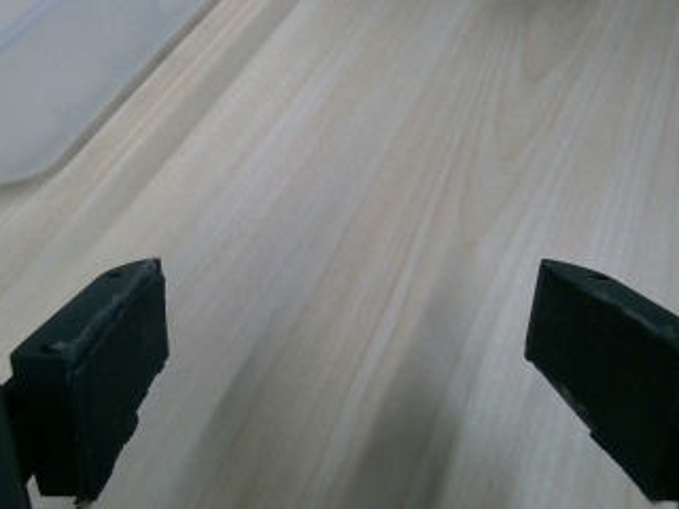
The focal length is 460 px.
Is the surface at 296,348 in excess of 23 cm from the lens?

no

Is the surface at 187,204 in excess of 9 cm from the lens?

yes

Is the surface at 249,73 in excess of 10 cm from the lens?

yes

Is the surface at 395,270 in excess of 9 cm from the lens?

yes

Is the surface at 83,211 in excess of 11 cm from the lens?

yes

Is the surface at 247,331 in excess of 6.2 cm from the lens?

yes

